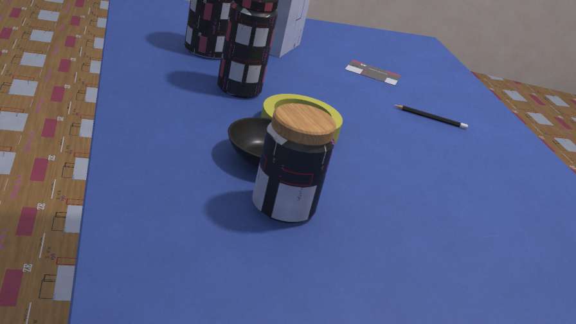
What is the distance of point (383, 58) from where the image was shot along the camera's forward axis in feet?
3.832

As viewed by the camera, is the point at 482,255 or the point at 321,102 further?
the point at 321,102

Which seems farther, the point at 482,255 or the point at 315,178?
the point at 482,255

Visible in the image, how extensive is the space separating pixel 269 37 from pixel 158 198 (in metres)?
0.307

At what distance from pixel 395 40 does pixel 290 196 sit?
71.9 centimetres

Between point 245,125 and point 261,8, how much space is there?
0.161m

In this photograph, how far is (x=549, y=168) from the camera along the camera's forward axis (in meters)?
0.911

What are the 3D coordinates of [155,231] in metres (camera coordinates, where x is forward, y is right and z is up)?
(0.608, -0.122, -0.064)

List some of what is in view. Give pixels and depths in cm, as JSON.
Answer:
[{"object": "jar", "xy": [294, 162], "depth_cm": 62.3}, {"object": "pencil", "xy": [432, 116], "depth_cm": 97.1}, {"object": "card", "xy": [373, 72], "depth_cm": 109.2}]

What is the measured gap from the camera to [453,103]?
1048 mm

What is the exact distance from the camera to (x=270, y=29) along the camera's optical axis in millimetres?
858

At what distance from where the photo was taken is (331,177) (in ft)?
2.505

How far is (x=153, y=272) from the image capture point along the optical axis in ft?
1.834

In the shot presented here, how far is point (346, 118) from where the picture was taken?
913 millimetres

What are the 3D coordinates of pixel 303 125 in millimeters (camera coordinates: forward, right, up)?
(619, 15, 34)

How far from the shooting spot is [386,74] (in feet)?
3.599

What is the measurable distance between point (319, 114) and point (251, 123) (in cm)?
15.7

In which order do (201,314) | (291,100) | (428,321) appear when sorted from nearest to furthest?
(201,314) → (428,321) → (291,100)
